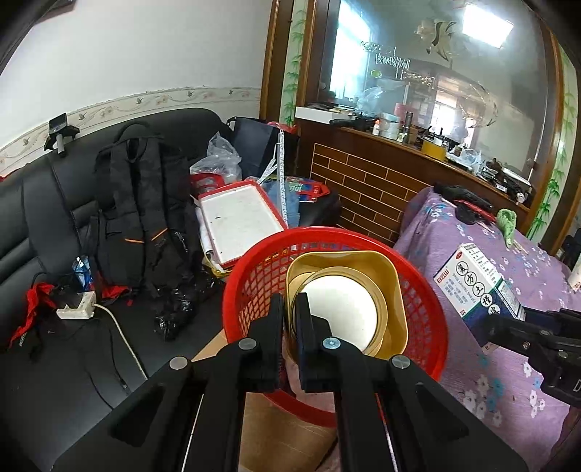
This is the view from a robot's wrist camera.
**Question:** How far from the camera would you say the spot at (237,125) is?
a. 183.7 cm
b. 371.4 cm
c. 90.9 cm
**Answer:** c. 90.9 cm

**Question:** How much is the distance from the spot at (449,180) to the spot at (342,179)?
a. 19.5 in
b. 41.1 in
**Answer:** a. 19.5 in

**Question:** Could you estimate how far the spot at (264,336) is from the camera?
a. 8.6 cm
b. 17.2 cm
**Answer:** a. 8.6 cm

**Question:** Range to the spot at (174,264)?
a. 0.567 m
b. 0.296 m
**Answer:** a. 0.567 m

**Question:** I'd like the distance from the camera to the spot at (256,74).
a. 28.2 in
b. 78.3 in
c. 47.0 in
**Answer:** c. 47.0 in

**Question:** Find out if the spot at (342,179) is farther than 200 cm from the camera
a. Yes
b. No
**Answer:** b. No

